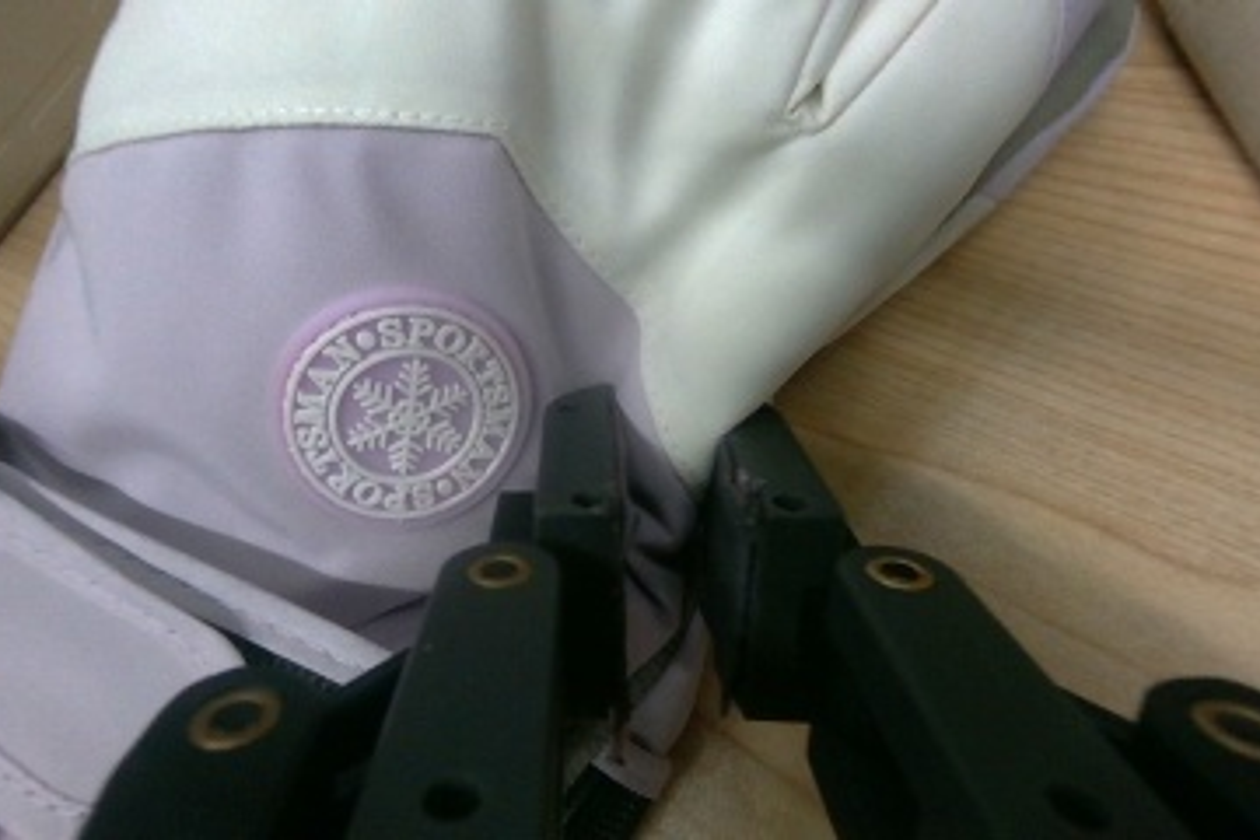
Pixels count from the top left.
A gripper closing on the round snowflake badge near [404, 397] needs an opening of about 2.8 centimeters.
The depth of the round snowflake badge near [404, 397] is 9.0 centimeters.
